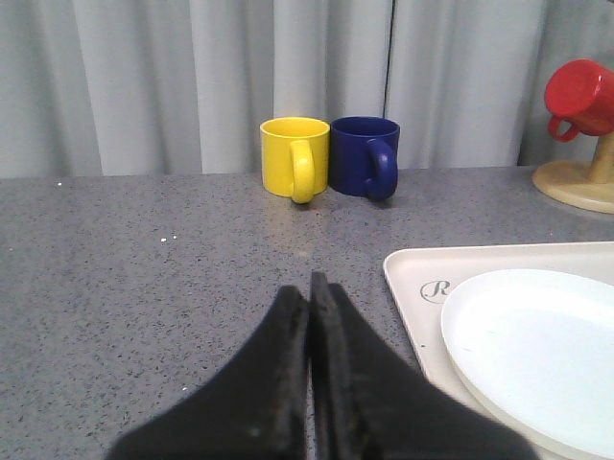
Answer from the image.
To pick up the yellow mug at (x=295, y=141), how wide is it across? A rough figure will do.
8 cm
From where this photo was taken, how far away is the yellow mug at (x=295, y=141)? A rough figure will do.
56 cm
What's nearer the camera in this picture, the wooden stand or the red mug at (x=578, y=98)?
The red mug
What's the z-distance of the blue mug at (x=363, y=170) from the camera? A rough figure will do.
59 cm
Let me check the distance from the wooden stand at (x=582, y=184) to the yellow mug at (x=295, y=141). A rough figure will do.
38 cm
